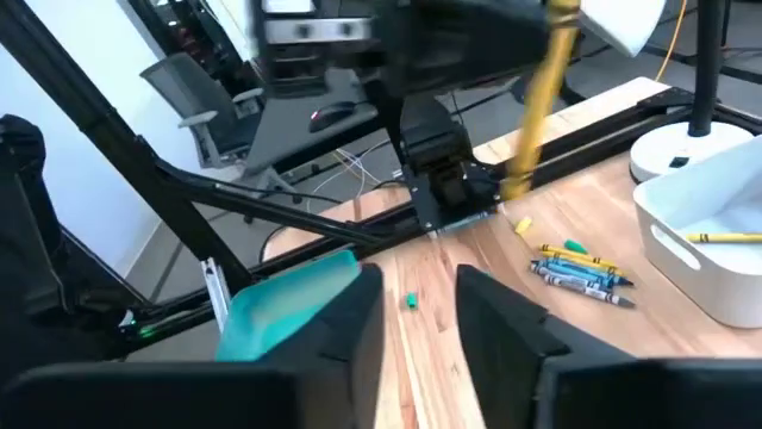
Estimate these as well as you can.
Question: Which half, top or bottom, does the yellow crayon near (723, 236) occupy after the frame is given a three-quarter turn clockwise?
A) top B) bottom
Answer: A

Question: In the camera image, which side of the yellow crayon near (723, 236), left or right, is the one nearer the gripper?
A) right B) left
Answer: B

